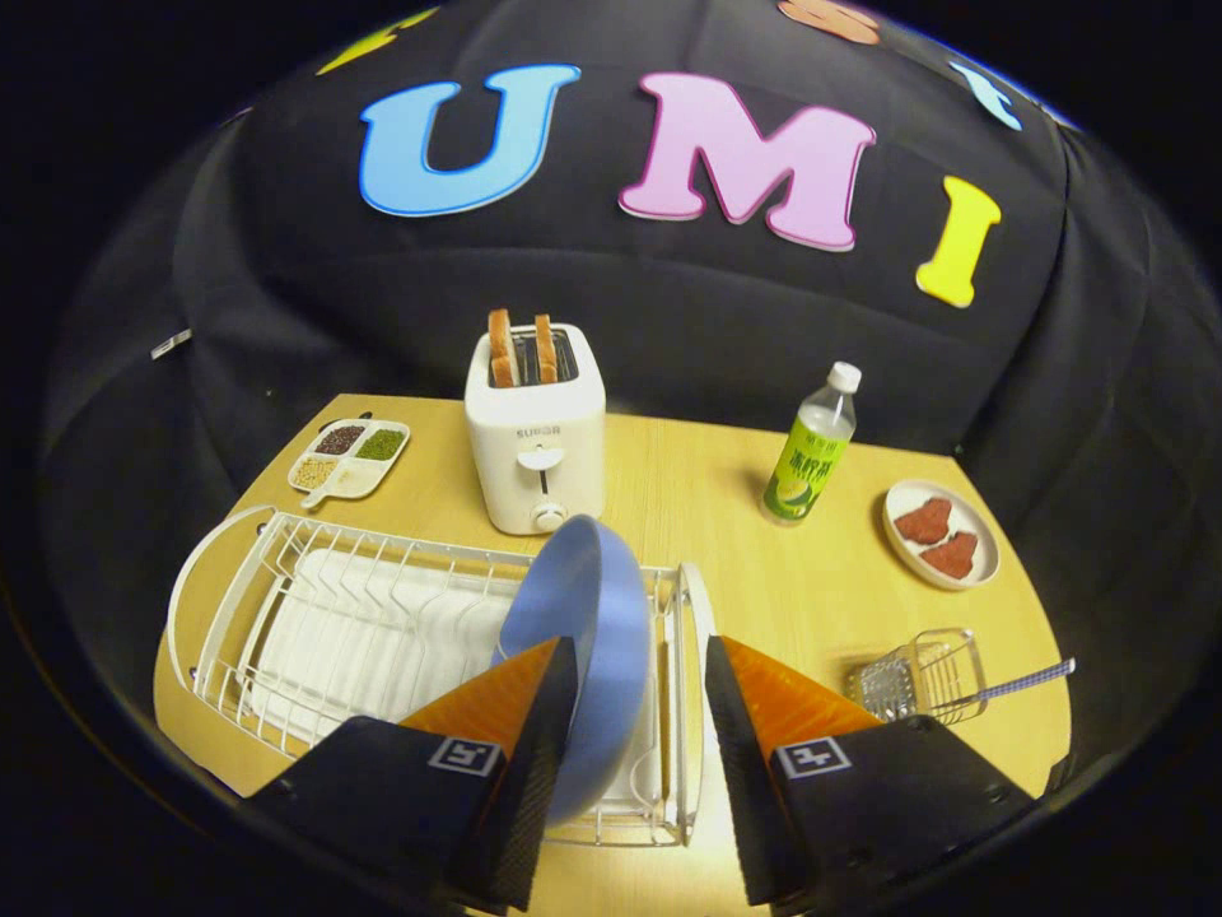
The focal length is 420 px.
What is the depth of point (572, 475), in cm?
35.8
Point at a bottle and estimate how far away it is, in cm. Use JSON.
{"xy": [811, 451], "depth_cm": 38.5}
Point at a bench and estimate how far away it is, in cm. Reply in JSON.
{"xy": [721, 508], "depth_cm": 47.5}
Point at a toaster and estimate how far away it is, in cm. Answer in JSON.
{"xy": [537, 432], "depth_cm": 31.2}
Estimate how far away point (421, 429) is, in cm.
51.2
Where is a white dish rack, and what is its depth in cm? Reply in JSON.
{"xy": [336, 624], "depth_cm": 27.1}
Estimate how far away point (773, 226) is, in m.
0.445
